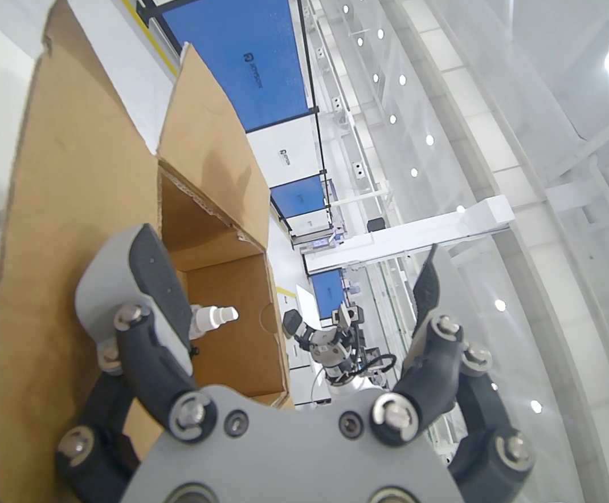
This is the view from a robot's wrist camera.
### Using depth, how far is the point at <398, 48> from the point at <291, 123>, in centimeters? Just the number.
458.5

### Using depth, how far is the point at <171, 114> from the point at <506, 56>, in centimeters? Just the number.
583.4

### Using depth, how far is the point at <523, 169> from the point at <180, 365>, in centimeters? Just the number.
578.5

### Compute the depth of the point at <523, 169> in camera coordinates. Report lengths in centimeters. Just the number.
437.2

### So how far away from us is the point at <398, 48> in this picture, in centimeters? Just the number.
571.6

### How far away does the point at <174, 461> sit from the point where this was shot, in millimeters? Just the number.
56

